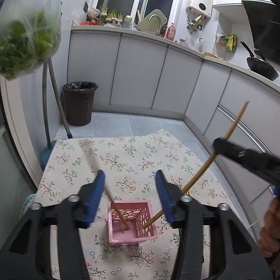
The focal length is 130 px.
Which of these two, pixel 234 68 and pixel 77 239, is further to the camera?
pixel 234 68

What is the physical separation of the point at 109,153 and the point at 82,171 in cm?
11.0

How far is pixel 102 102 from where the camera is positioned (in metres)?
1.14

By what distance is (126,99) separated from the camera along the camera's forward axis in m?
1.18

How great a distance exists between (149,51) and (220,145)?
3.564 feet

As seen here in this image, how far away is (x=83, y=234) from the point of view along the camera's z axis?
0.702 ft

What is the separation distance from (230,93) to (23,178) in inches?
49.41

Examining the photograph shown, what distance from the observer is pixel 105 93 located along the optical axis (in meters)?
1.09

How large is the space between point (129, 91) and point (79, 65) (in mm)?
502

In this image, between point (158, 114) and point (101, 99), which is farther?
point (158, 114)

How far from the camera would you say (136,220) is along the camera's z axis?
0.26m

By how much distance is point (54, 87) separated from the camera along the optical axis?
440 millimetres

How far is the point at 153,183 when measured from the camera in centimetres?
37.5

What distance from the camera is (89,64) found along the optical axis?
890 mm

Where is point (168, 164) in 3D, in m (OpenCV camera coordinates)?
(0.101, 0.085, 0.453)

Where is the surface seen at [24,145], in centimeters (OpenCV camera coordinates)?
(-29.4, 1.4, 24.1)

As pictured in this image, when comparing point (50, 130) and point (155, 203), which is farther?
point (50, 130)
